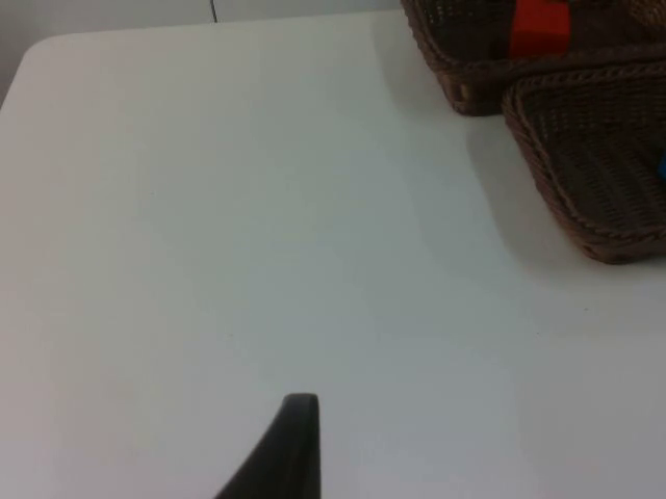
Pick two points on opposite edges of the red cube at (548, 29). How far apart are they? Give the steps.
True size ≈ 5.1 cm
Edges: (512, 29), (569, 29)
Apparent size = 569 - 512 = 57 px
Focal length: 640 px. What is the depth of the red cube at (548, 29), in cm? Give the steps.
Depth = focal length × true size / apparent size = 640 × 5.1 / 57 = 57.3 cm
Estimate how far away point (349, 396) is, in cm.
43.3
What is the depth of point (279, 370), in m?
0.447
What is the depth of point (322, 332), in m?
0.467
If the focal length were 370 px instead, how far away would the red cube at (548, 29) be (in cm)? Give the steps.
Depth = focal length × true size / apparent size = 370 × 5.1 / 57 = 33.1 cm
